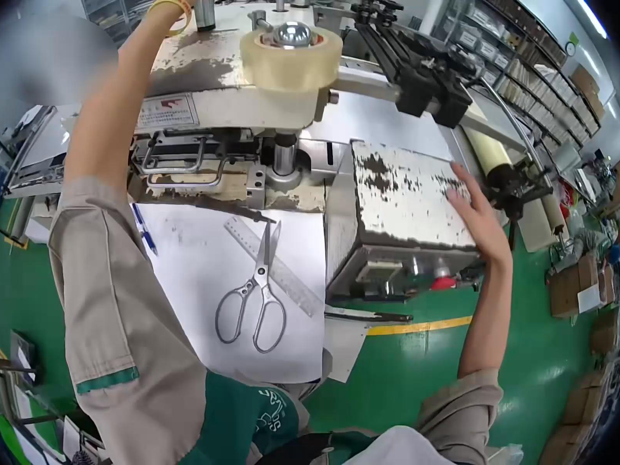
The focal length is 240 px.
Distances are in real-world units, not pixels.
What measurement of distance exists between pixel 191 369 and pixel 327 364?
519 mm

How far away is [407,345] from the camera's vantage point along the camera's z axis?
49.01 inches

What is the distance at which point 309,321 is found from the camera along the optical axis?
35.8cm

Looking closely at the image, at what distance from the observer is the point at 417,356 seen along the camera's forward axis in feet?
4.067

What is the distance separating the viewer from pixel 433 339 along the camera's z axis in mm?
1302

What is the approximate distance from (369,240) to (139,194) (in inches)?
17.82

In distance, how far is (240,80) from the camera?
0.233 m

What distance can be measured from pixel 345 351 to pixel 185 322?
78.4 centimetres

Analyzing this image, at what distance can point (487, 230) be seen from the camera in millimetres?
237

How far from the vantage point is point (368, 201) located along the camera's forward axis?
262 mm

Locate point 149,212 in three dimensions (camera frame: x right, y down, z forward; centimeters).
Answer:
(-31.2, -4.0, 39.0)

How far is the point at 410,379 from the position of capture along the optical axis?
1.220 m

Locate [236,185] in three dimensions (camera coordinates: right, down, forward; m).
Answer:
(-0.140, -0.091, 0.434)

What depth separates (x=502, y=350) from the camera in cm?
22.2

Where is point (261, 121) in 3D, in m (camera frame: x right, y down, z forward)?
(-0.062, -0.144, 0.283)

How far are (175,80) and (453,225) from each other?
0.412m
